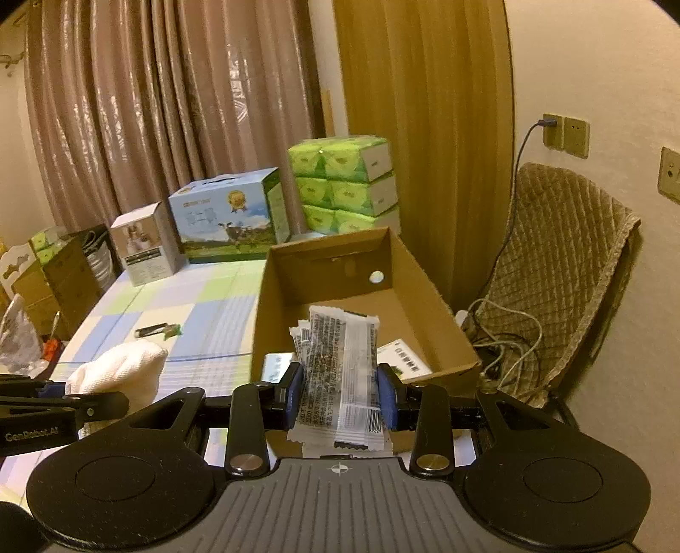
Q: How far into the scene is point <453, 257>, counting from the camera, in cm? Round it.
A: 99 cm
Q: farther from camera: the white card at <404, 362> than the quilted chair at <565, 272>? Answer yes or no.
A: no
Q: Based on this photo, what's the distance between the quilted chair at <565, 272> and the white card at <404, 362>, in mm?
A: 505 mm
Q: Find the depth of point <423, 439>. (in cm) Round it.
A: 7 cm
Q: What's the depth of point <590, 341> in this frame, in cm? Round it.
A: 60 cm
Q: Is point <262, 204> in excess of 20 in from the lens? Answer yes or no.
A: yes
